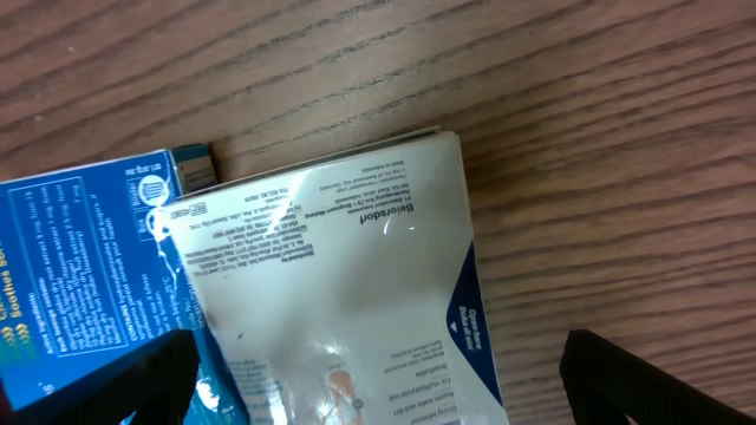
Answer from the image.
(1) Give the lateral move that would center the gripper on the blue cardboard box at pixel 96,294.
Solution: 86 mm left
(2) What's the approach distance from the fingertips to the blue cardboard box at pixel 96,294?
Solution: Approximately 23 mm
